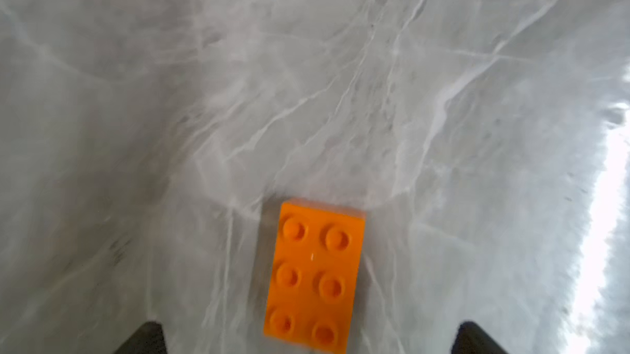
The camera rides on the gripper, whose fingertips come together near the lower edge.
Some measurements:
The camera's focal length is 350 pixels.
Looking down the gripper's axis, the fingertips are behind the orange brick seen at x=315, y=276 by 3 centimetres.
